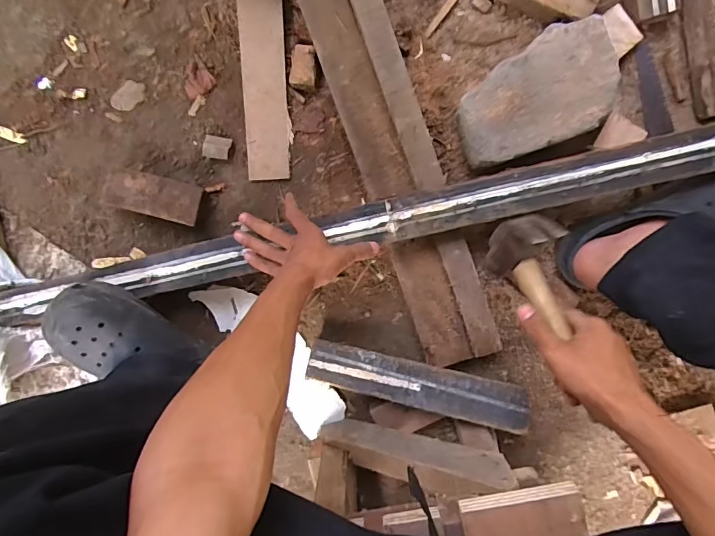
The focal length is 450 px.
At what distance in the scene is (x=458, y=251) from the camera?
0.61 meters

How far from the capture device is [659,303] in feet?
1.67

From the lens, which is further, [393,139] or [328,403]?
[328,403]

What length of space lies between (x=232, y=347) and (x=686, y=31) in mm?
693

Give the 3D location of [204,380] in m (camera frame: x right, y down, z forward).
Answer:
(-0.110, 0.081, 0.321)

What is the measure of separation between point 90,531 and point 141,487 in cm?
3.2

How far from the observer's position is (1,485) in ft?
0.71

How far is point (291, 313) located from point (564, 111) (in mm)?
416

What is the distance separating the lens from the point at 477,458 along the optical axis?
20.55 inches

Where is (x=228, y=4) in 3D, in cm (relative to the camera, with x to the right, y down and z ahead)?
(-17.8, -36.4, 60.7)

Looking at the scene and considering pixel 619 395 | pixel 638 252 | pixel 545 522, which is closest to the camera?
pixel 619 395

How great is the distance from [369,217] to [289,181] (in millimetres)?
142

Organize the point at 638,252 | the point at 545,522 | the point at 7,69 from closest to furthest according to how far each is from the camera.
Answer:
the point at 545,522, the point at 638,252, the point at 7,69

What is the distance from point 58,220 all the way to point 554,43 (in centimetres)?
70.7

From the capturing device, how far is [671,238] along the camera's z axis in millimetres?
525

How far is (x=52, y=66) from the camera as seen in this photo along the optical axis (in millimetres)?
609

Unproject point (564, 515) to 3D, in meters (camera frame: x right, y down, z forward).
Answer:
(0.192, 0.230, 0.435)

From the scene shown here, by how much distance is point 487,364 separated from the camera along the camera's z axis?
0.69 m

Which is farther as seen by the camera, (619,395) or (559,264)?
(559,264)

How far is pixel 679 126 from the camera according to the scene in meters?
0.63

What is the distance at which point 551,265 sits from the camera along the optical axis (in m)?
0.66

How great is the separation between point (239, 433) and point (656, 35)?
0.71 m

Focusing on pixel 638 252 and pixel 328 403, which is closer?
pixel 638 252
